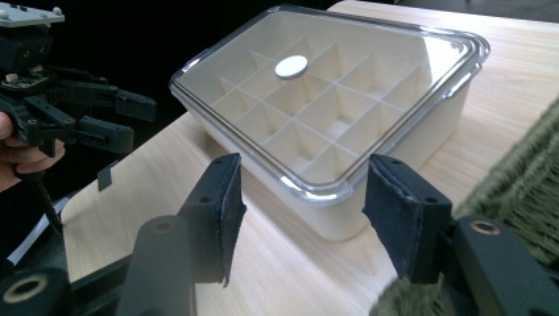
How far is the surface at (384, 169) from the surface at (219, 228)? Approximately 5.4 cm.
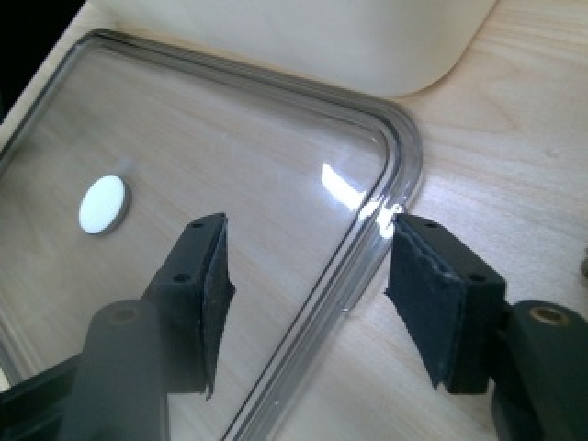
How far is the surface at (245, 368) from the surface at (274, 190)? Approximately 7.4 cm.
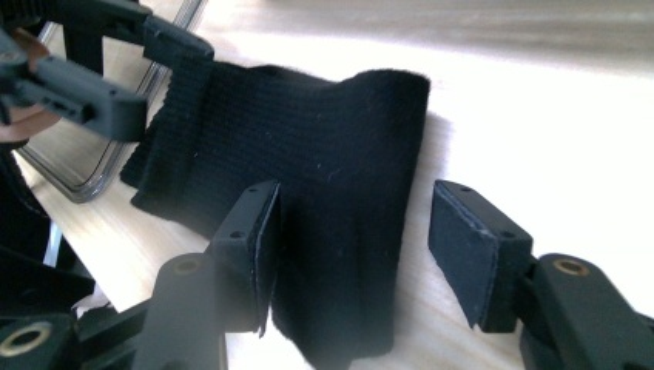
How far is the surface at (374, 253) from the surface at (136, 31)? Approximately 18.0 cm.
